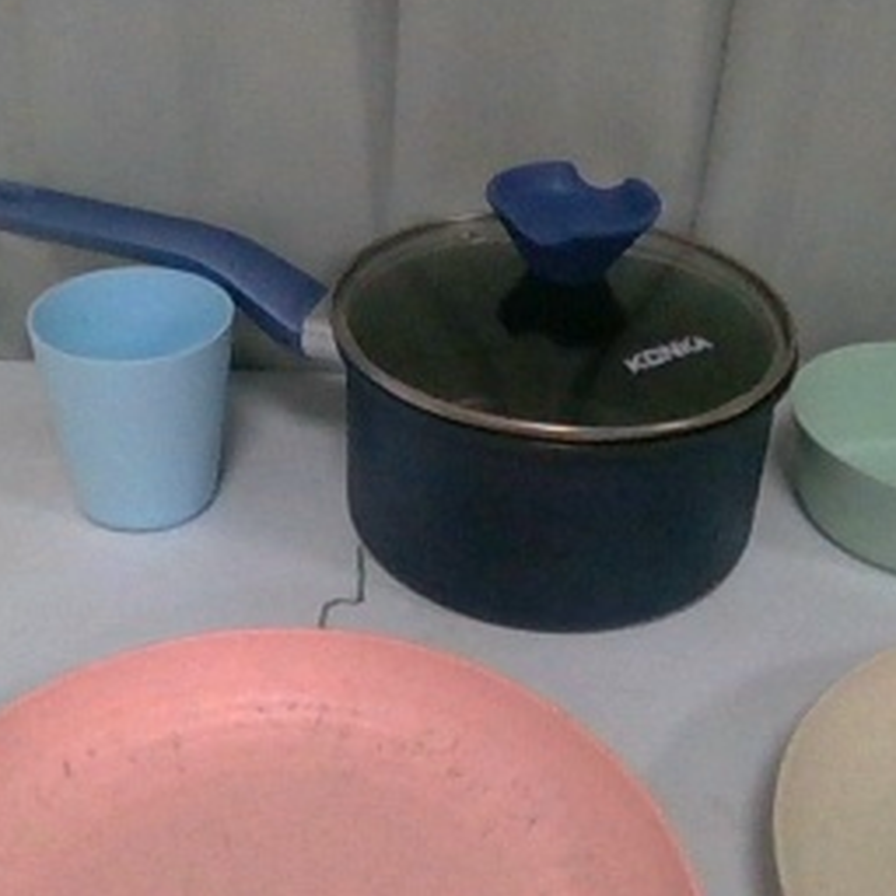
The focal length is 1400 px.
> In the camera image, the blue cup is absent from which side of the saucepan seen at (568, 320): right or left?
right
> Suppose the picture is mirrored left-to-right. Is the saucepan then to the right or left of the blue cup?
left
